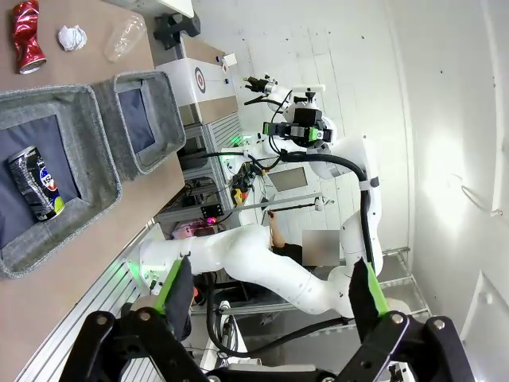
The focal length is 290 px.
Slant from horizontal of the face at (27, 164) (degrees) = 5
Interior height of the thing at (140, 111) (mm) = 82
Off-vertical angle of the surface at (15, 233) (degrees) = 87
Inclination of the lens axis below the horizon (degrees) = 11
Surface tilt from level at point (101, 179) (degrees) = 89
